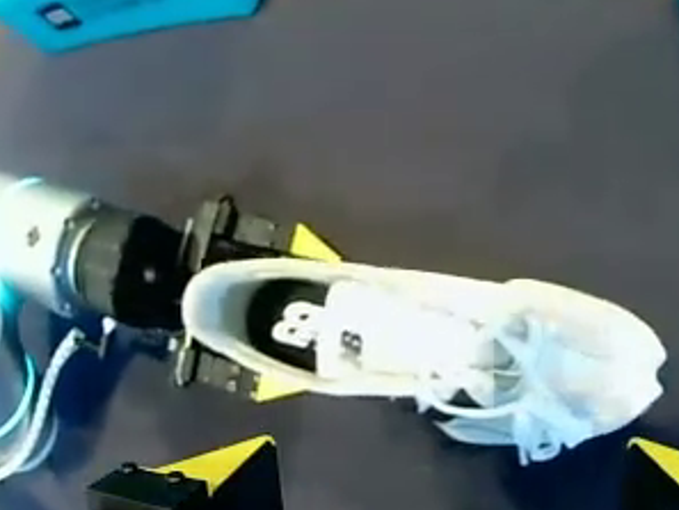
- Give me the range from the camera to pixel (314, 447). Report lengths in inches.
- Its depth is about 13.5 inches.
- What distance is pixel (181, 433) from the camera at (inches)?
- Maybe 15.0 inches.
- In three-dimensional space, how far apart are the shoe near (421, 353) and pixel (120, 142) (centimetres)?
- Close to 38.9 centimetres.
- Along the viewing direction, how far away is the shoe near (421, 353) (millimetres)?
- Its depth is about 257 millimetres.
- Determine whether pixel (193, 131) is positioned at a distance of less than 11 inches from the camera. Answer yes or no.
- No
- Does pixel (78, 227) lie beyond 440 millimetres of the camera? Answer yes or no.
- No
